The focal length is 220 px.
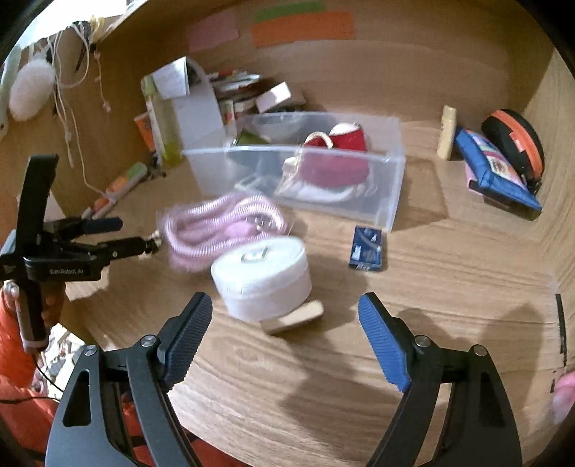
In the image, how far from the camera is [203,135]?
1.272 ft

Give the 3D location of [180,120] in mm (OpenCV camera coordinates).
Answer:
(-219, -249, 382)

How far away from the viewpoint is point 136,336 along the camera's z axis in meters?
0.147

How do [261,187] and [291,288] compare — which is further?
[261,187]

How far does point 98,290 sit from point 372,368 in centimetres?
28.6

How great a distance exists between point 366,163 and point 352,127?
0.116 meters

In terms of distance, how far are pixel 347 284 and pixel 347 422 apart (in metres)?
0.104

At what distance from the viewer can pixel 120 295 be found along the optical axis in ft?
0.595

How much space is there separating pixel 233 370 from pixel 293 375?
1.58 inches

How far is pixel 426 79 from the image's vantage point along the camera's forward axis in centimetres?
25.9

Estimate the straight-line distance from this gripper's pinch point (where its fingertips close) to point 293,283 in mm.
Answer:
11

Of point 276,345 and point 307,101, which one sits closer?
point 276,345

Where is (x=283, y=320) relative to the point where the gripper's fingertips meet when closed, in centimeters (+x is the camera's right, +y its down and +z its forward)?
(-0.1, 1.3, 0.0)

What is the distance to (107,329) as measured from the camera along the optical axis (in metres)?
0.150

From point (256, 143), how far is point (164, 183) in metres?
0.231

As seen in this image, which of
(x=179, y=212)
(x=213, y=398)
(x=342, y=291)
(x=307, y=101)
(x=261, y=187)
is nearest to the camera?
(x=213, y=398)

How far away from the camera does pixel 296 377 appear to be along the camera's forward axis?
119mm

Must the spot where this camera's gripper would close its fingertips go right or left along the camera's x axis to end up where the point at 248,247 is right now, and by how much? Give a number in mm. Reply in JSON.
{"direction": "left", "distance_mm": 27}

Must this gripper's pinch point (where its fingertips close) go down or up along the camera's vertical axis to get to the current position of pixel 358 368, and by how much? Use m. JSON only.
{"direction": "down", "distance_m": 0.045}

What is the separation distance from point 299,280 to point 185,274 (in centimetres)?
11.8

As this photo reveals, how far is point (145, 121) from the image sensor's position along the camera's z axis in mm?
388

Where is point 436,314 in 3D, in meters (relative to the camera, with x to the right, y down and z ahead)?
(0.114, 0.057, 0.132)

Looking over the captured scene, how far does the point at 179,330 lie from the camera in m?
0.074

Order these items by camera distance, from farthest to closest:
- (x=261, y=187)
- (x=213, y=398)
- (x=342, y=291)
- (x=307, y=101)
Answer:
(x=307, y=101), (x=261, y=187), (x=342, y=291), (x=213, y=398)

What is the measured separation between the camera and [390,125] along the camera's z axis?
0.846 ft

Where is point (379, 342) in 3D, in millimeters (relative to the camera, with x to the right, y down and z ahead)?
(41, 44, 82)

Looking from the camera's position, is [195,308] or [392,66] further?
[392,66]
